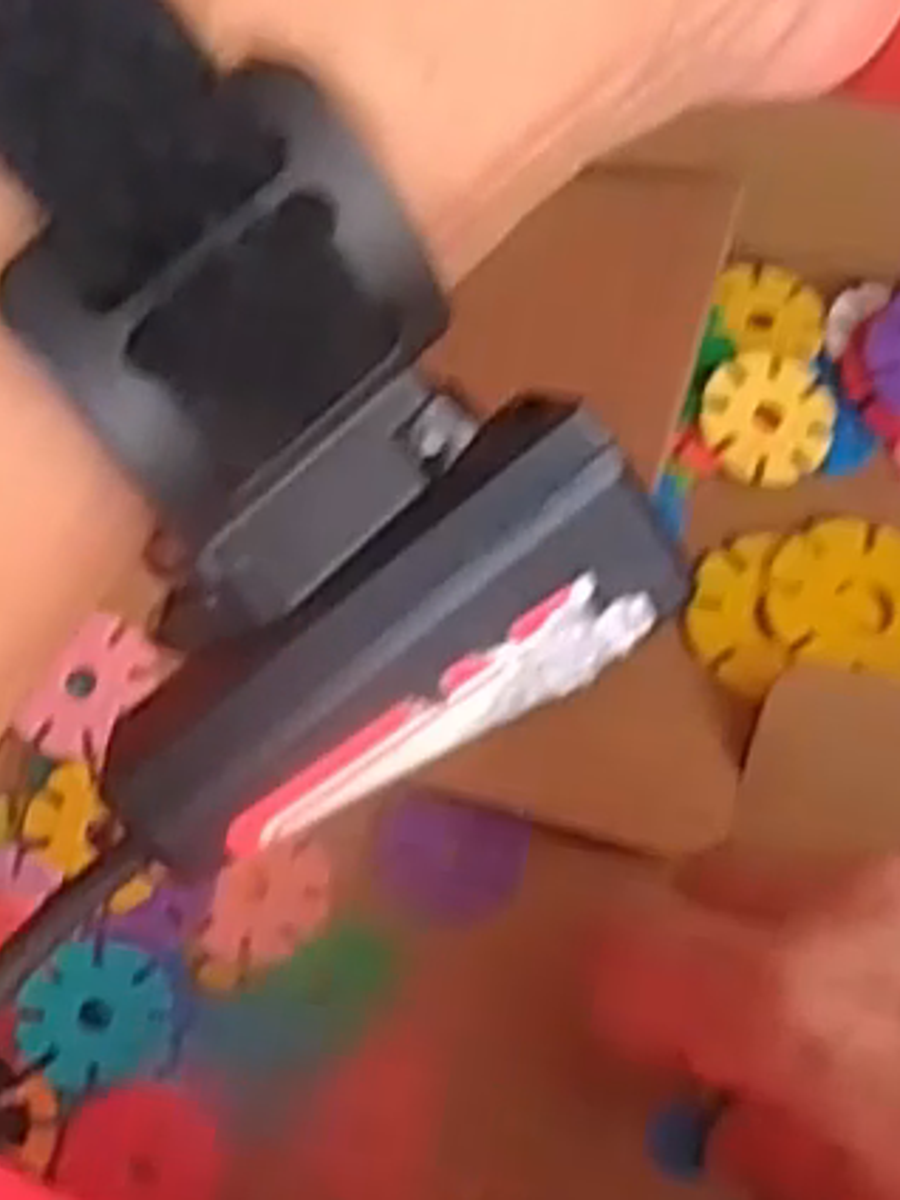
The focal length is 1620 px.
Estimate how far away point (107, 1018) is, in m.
0.328
